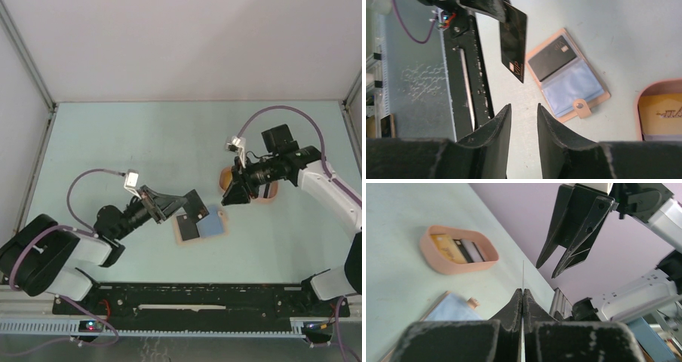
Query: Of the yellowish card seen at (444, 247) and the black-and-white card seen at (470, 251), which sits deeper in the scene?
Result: The black-and-white card
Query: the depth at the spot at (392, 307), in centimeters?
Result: 21.7cm
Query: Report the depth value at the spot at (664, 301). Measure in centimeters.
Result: 40.4cm
